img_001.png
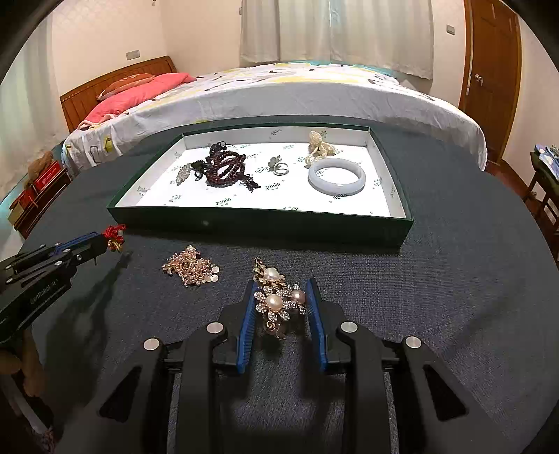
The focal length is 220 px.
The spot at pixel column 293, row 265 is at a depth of one hundred seventy-three millimetres.
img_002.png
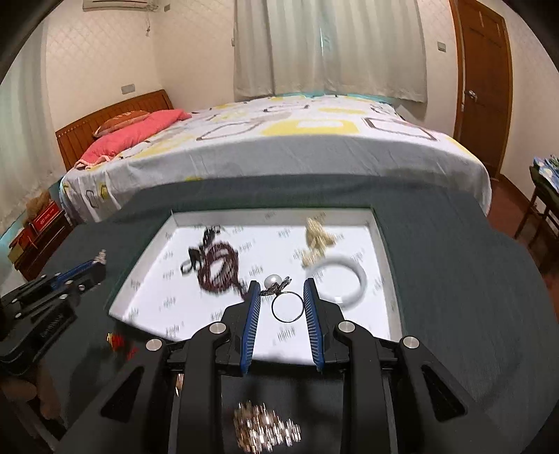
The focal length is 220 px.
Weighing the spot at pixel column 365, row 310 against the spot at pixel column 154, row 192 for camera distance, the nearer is the spot at pixel column 365, row 310.
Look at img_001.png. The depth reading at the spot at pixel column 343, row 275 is one hundred sixty-three millimetres.
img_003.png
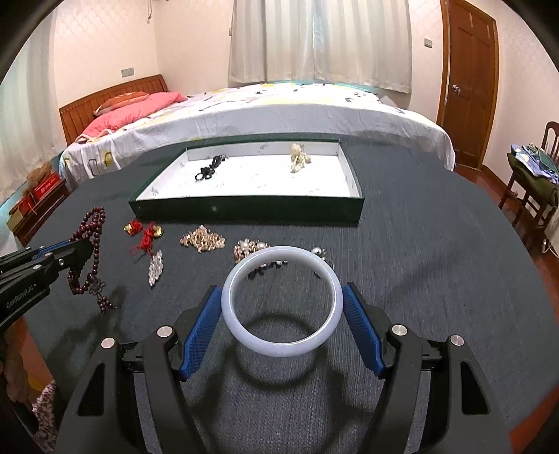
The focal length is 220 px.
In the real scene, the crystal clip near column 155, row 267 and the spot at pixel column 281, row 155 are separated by three hundred fourteen millimetres, point to point.
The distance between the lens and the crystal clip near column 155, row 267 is two hundred four millimetres.
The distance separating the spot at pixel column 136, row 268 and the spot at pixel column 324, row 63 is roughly one thousand nine hundred ninety-seven millimetres.
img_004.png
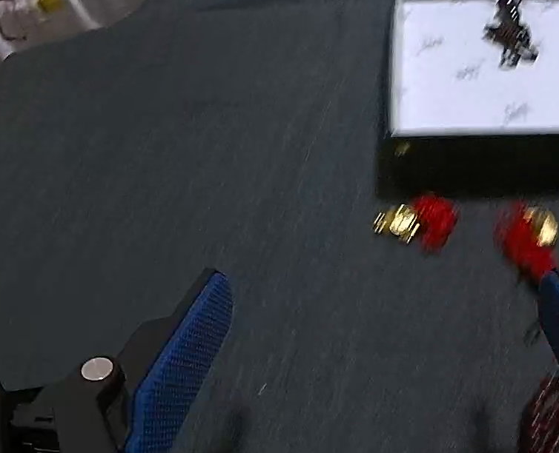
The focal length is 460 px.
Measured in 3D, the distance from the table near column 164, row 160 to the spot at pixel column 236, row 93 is seventy millimetres.
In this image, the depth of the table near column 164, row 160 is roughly two hundred seventy-nine millimetres.
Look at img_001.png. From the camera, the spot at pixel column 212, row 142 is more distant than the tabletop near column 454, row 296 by two hundred eleven millimetres.
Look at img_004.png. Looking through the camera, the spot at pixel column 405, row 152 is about two hundred one millimetres away.
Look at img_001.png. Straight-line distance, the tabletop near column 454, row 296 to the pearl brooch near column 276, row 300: one hundred fifty-two millimetres.
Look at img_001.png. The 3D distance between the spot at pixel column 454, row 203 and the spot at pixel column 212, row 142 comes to three hundred ninety-six millimetres.
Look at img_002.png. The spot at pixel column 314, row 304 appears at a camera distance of ninety-four millimetres.
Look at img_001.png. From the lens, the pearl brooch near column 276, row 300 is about one hundred fifteen millimetres away.
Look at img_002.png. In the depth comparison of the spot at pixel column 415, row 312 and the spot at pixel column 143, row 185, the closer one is the spot at pixel column 415, row 312.
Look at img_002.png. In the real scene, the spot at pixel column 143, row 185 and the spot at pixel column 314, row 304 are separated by seven hundred sixty-three millimetres, point to point.
